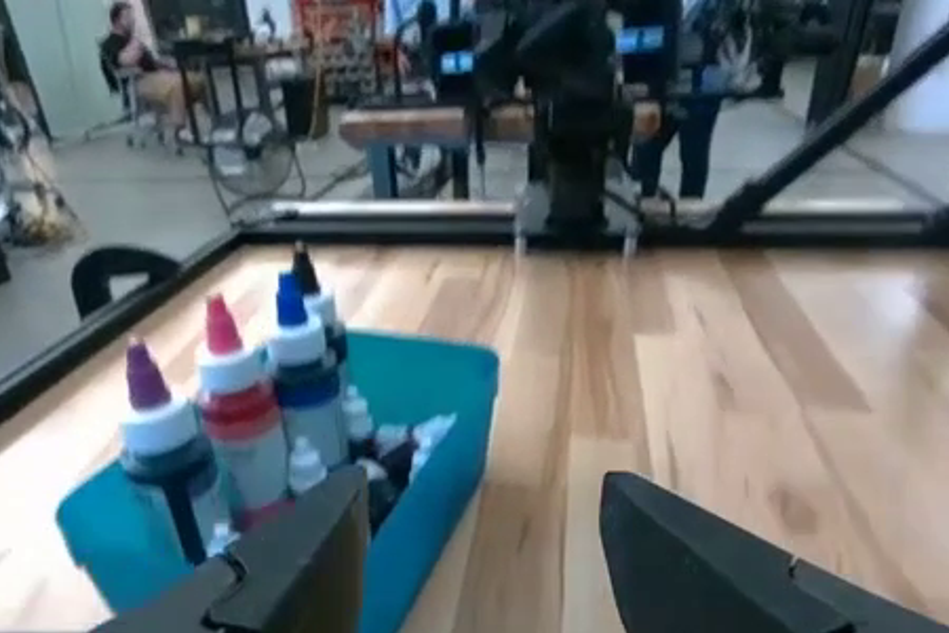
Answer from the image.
The blue bottle located at (300, 357) has a depth from the camera of 31 cm.
The red-tipped bottle located at (241, 410) has a depth from the camera of 29 cm.
The white cap located at (161, 429) has a depth from the camera of 25 cm.
The teal box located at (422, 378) has a depth from the camera of 37 cm.
Compared with the jaws, the blue bottle located at (300, 357) is off to the left.
